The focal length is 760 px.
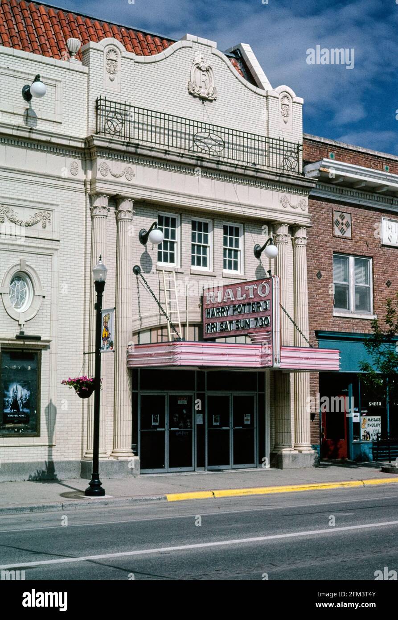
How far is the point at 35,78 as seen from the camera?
757 inches

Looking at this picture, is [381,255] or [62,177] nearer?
[62,177]

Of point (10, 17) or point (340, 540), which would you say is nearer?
point (340, 540)

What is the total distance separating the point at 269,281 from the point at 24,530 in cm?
962

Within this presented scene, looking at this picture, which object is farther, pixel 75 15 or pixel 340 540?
pixel 75 15

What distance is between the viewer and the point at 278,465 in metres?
23.1

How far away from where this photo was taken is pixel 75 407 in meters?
19.7

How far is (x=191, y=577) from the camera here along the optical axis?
8023mm

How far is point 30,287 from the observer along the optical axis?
1928 cm

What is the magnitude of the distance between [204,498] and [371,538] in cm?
691

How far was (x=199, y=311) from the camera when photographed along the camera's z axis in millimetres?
21859

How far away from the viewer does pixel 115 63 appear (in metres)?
21.0

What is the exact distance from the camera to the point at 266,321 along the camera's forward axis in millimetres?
19469

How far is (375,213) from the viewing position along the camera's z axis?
27.2 m

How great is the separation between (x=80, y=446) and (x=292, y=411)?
698 cm

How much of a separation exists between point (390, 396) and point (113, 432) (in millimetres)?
8803

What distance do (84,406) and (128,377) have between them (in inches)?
54.7

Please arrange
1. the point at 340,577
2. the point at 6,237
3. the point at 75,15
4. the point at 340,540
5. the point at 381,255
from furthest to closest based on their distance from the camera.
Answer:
1. the point at 381,255
2. the point at 75,15
3. the point at 6,237
4. the point at 340,540
5. the point at 340,577

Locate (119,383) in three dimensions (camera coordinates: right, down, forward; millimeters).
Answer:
(-2090, 1944, 19969)

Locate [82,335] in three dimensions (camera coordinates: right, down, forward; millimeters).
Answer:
(-3065, 675, 19969)

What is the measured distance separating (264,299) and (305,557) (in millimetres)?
10793

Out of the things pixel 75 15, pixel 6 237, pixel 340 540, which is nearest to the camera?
pixel 340 540

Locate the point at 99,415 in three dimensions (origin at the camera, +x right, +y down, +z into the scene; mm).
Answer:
(-2389, 2523, 18219)
